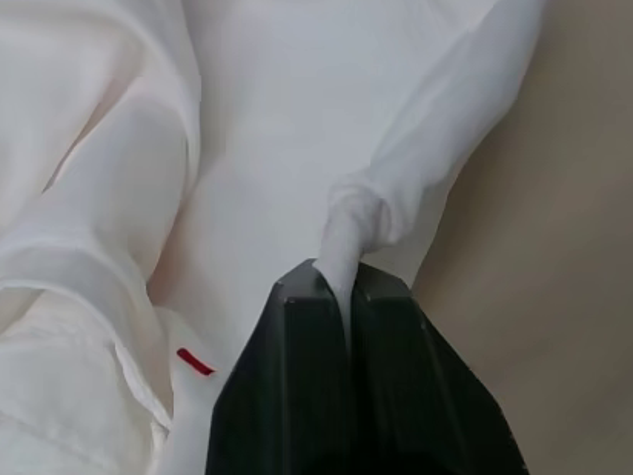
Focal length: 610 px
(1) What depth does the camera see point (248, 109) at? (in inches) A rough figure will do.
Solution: 9 in
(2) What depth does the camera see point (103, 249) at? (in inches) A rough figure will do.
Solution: 6 in
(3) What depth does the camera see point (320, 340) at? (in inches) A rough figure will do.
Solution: 3 in
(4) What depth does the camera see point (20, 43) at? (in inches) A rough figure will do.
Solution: 8 in
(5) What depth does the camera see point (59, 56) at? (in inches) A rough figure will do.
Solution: 8 in
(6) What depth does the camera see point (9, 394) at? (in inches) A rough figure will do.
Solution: 6 in
